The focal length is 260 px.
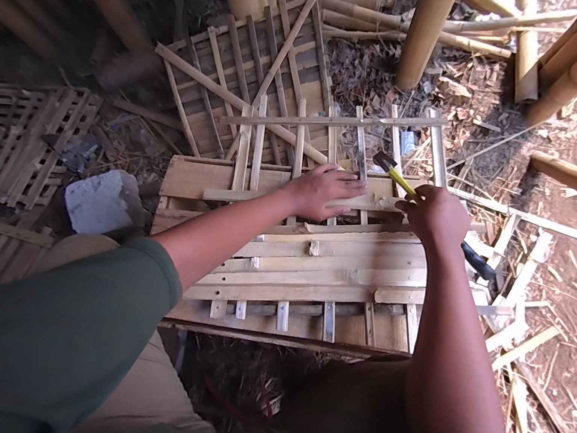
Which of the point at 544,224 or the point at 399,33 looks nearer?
the point at 544,224

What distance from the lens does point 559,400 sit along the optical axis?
743 millimetres

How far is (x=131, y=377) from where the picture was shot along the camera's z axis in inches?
16.45

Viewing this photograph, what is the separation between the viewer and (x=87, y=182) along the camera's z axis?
2.528 feet

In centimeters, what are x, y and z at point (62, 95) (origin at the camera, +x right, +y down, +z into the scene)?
(-83.1, -44.5, 95.3)

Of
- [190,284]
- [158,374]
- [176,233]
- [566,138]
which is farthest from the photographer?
[566,138]

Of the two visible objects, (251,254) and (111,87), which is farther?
(111,87)

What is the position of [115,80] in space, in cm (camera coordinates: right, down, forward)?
(-66.9, -52.6, 100.1)

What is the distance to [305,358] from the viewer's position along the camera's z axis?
76.0 cm

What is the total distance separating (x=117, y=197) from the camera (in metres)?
0.77

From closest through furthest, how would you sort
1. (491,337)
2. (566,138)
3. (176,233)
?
(176,233)
(491,337)
(566,138)

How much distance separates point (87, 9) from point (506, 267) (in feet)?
6.60

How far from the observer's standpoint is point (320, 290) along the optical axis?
45.9 cm

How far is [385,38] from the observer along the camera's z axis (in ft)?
3.29

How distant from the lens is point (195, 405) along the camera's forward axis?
71.5cm

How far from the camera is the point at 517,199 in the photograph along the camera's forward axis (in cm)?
88.3

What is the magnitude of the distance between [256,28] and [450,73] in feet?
2.45

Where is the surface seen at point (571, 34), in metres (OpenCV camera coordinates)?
(0.866, -0.556, 0.794)

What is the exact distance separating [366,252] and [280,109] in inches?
21.23

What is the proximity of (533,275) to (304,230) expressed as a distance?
0.82m

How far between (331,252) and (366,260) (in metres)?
0.06

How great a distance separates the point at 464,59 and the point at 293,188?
1016 millimetres

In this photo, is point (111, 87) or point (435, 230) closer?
point (435, 230)
